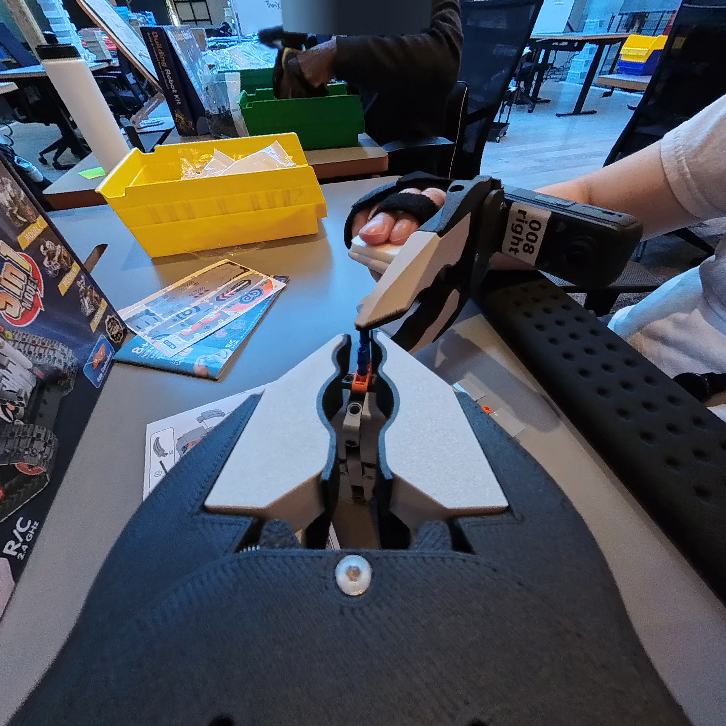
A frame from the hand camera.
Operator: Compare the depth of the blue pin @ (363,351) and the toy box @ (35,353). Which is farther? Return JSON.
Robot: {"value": "toy box"}
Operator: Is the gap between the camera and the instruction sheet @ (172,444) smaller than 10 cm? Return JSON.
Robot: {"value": false}
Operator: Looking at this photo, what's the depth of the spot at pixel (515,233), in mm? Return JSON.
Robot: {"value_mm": 225}
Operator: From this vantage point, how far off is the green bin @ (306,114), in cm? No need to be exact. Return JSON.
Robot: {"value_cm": 72}
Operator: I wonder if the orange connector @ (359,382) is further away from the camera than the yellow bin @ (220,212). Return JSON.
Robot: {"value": false}
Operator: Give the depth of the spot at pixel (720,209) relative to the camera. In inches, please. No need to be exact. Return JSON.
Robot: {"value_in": 12}
